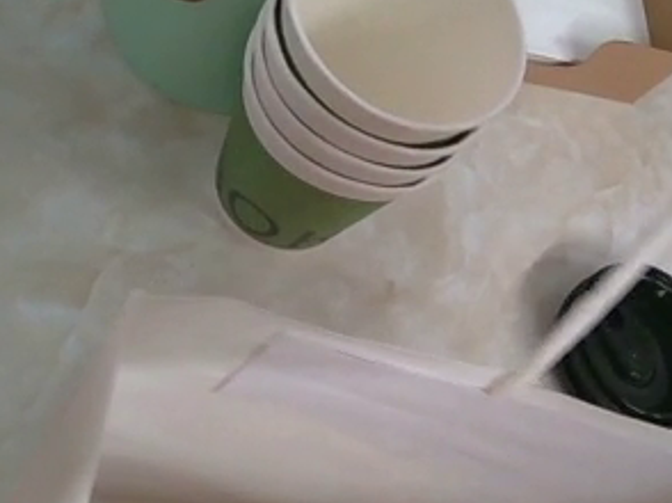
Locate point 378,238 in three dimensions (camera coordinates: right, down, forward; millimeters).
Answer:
(22, -6, 451)

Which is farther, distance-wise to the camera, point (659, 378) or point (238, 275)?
point (659, 378)

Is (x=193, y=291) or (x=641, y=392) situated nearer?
(x=193, y=291)

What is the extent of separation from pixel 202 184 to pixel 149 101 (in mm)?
46

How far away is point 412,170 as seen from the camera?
12.59 inches

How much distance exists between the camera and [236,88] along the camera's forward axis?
16.34 inches

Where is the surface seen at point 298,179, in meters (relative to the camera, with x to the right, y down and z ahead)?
(-0.013, -0.026, 0.338)

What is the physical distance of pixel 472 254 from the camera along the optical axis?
18.39 inches

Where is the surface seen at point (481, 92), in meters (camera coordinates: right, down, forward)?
(0.050, -0.055, 0.308)

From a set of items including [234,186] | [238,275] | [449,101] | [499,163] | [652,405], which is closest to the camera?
[449,101]

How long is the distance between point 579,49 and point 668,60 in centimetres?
5.1

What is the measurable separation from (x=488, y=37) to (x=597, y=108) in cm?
24.1

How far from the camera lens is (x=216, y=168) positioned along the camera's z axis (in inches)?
17.07

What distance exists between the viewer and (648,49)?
484mm

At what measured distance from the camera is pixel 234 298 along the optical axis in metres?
0.415

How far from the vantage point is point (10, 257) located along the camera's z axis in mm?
388

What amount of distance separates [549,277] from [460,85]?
196mm

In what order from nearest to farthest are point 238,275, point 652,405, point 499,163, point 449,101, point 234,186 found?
point 449,101 → point 234,186 → point 238,275 → point 652,405 → point 499,163

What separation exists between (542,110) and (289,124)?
24.9 cm

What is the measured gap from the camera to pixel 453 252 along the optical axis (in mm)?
464

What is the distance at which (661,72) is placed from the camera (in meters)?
0.508

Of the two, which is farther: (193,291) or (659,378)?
(659,378)
